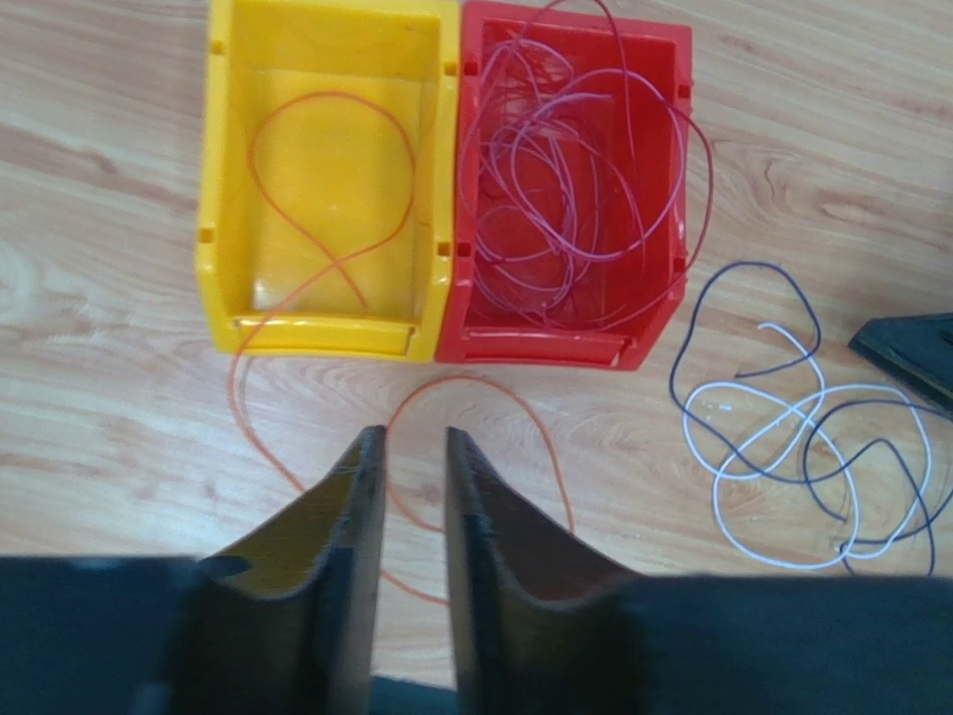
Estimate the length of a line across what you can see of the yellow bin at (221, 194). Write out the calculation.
Physical size ≈ 12.0 cm
Edges: (202, 171), (453, 181)
Size in pixels = √((453 - 202)² + (181 - 171)²) = 251 px
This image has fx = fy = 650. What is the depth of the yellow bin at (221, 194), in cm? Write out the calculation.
Distance from the camera = focal length · physical size / size in pixels = 650 · 12.0 / 251 = 31.1 cm
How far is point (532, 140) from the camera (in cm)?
39.4
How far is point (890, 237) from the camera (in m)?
0.428
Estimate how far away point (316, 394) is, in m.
0.387
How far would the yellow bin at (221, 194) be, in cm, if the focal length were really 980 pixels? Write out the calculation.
Distance from the camera = focal length · physical size / size in pixels = 980 · 12.0 / 251 = 46.9 cm
